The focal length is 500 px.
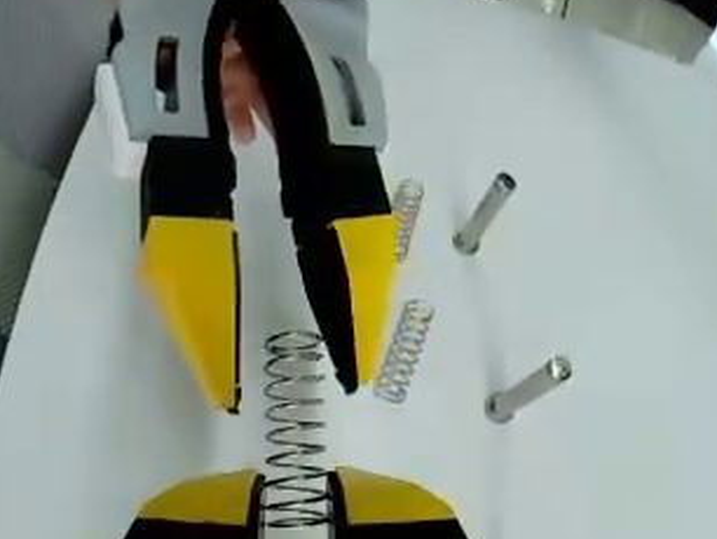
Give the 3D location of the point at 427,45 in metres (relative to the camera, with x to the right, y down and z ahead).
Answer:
(0.067, -0.197, 0.409)

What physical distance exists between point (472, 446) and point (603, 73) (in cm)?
44.8

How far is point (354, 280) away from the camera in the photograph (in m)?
0.13

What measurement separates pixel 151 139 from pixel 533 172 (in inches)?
11.66

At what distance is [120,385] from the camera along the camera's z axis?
20.2 centimetres

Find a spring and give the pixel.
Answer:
[298, 406]

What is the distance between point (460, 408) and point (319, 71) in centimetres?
17.1

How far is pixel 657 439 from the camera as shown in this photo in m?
0.25

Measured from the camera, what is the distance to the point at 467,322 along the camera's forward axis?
0.26 meters

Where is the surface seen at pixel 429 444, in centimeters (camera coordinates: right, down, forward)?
(3.5, 8.2, 22.3)

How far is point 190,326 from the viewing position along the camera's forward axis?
0.11 meters

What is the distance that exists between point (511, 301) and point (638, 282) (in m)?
0.12

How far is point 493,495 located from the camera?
8.48 inches

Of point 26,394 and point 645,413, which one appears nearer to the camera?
point 26,394

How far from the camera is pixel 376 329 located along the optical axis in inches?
5.35

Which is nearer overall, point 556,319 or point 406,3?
point 556,319

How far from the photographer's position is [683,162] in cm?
42.4
